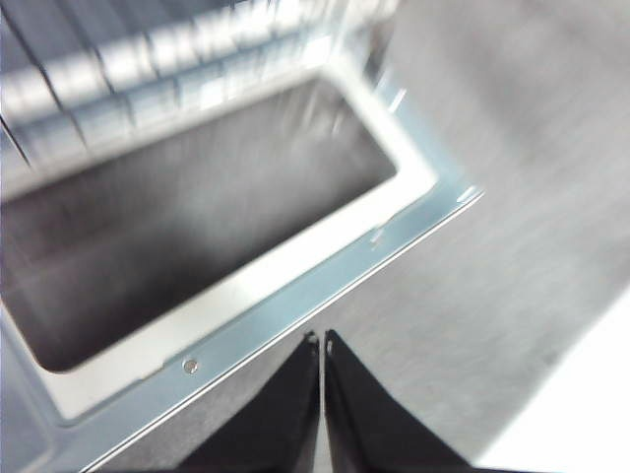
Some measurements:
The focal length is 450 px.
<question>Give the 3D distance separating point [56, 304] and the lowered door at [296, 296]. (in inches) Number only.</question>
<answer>5.0</answer>
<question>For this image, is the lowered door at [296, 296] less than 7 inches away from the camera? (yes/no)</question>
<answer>No</answer>
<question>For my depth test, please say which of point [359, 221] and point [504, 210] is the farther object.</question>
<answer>point [504, 210]</answer>
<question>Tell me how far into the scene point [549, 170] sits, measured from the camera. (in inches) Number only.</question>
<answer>15.4</answer>
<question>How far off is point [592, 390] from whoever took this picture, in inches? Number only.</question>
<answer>12.7</answer>
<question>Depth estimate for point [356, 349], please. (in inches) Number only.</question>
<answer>11.0</answer>
